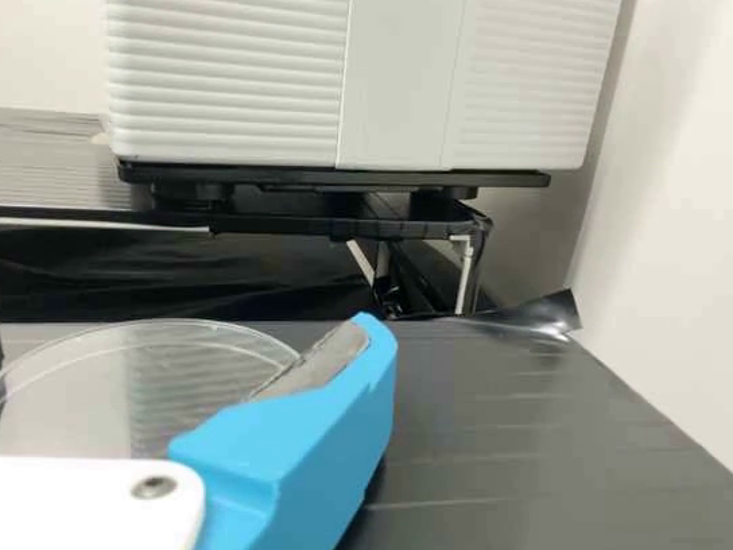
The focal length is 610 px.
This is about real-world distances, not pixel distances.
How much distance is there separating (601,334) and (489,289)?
170 mm

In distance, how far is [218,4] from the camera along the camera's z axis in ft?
1.02

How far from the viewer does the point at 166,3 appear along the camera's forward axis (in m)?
0.30

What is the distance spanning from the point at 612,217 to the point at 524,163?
3.17 inches

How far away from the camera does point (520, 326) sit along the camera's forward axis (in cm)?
26.2

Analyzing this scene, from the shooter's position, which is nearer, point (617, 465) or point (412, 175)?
point (617, 465)

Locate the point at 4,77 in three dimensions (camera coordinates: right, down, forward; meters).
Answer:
(-0.541, -0.295, 0.893)

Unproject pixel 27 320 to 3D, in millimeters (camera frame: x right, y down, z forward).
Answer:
(-351, 47, 620)

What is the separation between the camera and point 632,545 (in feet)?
0.48

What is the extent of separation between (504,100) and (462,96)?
0.04 metres

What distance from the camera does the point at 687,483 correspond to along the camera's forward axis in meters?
0.17

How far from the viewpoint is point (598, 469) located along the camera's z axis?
0.565ft

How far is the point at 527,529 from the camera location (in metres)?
0.15

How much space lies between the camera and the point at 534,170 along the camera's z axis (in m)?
0.48

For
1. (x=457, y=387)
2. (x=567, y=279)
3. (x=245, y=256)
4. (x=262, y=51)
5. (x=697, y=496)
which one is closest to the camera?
(x=697, y=496)

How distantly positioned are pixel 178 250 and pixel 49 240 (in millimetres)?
159

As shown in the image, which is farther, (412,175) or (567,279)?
(567,279)

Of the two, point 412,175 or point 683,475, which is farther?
point 412,175

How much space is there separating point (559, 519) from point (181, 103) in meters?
0.27

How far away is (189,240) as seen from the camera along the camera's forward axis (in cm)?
85.7

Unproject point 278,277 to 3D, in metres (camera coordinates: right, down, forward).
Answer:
(-0.112, 0.003, 0.768)

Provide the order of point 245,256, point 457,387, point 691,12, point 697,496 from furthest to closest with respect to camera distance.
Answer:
point 245,256, point 691,12, point 457,387, point 697,496

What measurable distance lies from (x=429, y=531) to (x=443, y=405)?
5.9 centimetres
